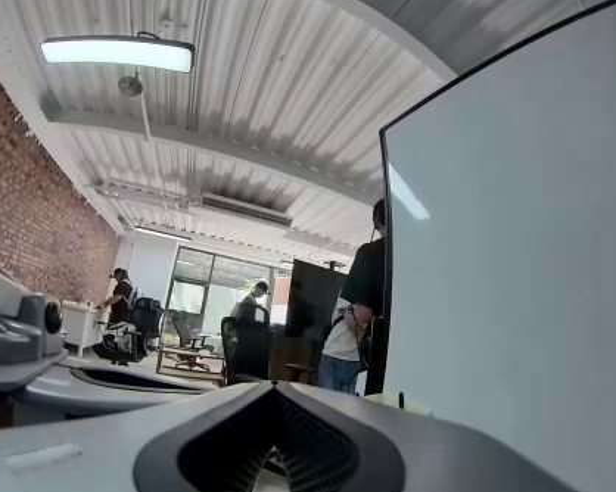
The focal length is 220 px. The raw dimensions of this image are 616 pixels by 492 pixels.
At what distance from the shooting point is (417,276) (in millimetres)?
441

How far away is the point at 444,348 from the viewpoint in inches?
13.54

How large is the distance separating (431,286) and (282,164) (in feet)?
7.563

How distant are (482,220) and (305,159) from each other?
2.318 meters

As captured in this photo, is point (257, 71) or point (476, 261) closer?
point (476, 261)

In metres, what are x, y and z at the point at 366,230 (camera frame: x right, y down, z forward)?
(1.014, -0.277, 3.881)

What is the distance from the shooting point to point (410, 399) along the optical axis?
0.351 metres

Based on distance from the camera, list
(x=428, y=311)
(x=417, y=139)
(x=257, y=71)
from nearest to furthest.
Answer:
1. (x=428, y=311)
2. (x=417, y=139)
3. (x=257, y=71)

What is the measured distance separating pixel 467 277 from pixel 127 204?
193.36 inches

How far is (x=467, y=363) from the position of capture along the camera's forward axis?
30.1 centimetres

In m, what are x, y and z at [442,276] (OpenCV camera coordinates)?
(0.259, 0.052, 0.396)

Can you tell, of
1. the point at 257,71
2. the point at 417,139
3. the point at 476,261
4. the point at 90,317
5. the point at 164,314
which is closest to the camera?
the point at 476,261

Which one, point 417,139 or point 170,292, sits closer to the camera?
point 417,139

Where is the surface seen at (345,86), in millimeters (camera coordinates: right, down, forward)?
(317, -1268, 1609)

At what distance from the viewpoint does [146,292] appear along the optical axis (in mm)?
3833

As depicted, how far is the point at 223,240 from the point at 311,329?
10.628 feet

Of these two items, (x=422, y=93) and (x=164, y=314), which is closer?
(x=422, y=93)

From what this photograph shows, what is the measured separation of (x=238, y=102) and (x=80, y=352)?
3.916 meters

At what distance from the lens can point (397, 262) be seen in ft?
1.628

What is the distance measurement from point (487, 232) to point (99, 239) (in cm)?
497.1

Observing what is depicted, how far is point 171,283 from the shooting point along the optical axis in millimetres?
4033

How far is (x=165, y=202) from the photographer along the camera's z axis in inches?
120.00

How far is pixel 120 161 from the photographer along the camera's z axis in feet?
7.916
